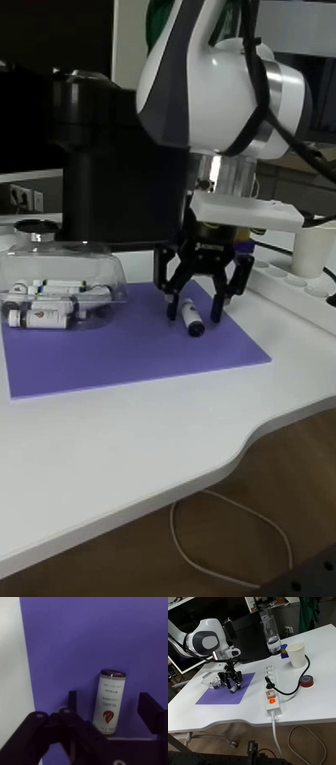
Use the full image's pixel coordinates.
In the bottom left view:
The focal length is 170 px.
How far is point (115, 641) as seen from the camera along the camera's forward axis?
17.0 cm

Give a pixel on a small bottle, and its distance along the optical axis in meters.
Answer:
(109, 704), 0.158 meters

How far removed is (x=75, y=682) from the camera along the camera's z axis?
172 mm

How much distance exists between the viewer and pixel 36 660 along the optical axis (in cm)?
16.3

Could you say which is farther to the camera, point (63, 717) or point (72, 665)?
point (72, 665)

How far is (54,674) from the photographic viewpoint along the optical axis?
0.17 metres

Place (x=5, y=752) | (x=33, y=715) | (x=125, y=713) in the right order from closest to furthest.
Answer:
(x=5, y=752), (x=33, y=715), (x=125, y=713)

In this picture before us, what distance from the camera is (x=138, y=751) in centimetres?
8.9

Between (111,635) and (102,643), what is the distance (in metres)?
0.01

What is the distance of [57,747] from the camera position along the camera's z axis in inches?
7.27

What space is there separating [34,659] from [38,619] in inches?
1.46

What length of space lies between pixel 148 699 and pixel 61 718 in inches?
3.06

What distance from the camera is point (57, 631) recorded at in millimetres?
161

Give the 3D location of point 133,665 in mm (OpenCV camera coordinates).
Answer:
(50, -15, 177)

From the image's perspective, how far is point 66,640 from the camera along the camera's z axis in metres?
0.16

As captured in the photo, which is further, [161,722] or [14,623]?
[14,623]

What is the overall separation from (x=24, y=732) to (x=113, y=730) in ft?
0.31

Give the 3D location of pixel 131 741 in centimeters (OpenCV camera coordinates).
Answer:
(2.6, 3.4, 9.6)
